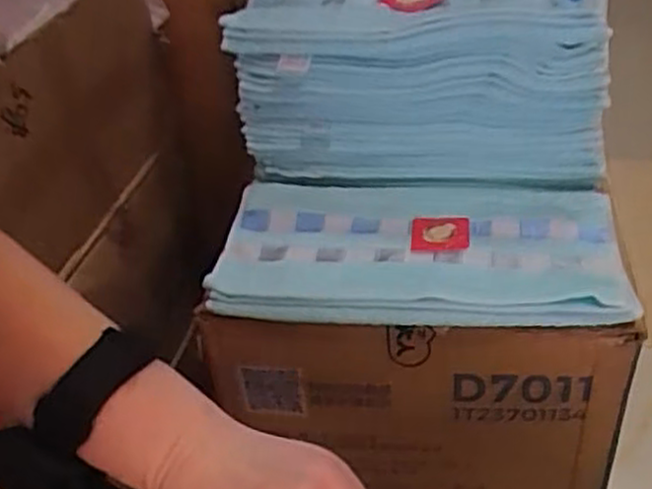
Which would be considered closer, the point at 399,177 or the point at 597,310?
the point at 597,310

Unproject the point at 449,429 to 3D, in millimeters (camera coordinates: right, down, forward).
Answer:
(110, 165, 654)

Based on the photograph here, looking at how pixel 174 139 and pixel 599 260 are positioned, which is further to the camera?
pixel 174 139

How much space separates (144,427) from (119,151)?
1.831 ft

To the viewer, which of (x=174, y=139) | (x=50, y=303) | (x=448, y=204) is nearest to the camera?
(x=50, y=303)

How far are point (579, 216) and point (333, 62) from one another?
0.843ft

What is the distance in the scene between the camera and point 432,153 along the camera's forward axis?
73.7cm

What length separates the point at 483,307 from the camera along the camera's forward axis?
58.6 cm

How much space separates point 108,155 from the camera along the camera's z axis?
850mm

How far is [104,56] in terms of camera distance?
89.2 centimetres

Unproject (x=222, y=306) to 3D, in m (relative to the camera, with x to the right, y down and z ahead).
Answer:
(-0.081, 0.051, 0.623)

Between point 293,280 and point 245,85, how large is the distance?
0.213 metres

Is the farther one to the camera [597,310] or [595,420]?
[595,420]

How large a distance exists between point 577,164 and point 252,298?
1.096 ft

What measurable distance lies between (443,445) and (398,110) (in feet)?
1.016

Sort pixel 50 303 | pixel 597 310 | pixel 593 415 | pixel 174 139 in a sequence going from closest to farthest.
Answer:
1. pixel 50 303
2. pixel 597 310
3. pixel 593 415
4. pixel 174 139

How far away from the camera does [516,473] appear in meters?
0.677

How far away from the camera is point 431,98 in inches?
27.80

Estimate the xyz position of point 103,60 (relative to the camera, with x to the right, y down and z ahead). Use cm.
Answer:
(-23.5, -19.2, 89.2)

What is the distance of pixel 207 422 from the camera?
37.6cm

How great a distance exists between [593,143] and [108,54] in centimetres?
53.0

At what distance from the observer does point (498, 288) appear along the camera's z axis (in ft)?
1.970

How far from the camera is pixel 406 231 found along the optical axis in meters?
0.684
